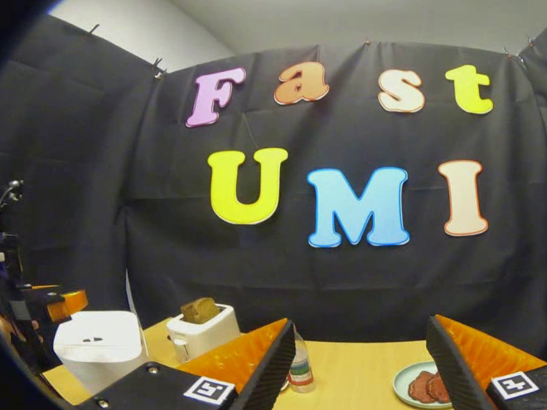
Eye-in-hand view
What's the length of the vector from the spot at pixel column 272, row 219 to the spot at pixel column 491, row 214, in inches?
Estimated: 31.6 inches.
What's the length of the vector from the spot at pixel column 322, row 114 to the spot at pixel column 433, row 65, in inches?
Estimated: 21.8 inches.
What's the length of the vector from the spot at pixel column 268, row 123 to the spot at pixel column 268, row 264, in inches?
Estimated: 24.3 inches.
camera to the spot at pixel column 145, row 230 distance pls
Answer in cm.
It's roughly 117.8 centimetres from the lens.
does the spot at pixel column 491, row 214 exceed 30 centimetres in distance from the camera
Yes.
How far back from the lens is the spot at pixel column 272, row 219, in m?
That's 1.007 metres.
